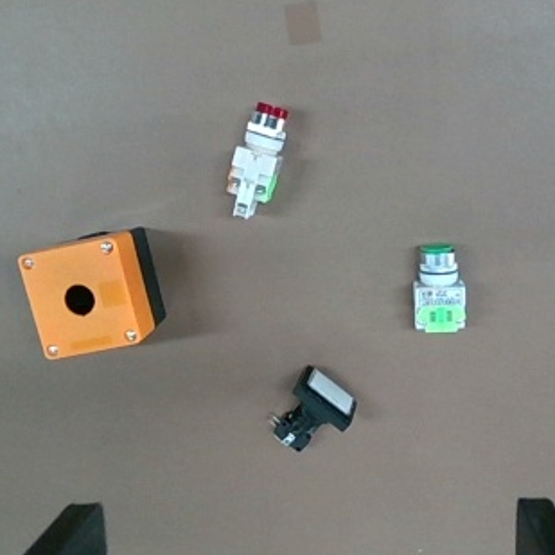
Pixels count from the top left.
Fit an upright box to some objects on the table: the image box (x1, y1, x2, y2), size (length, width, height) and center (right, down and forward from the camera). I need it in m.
- orange box: [18, 228, 165, 359]; [0.079, 0.078, 0.065]; [-0.129, 0.007, 0.532] m

